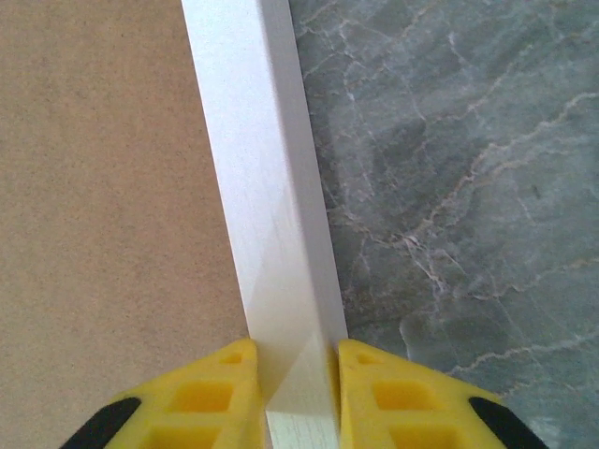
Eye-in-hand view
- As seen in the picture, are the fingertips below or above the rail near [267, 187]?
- below
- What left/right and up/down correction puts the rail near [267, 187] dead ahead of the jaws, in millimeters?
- left 8 millimetres, up 44 millimetres
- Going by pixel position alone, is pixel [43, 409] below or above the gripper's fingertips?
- below
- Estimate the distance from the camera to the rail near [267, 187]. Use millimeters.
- approx. 82 millimetres
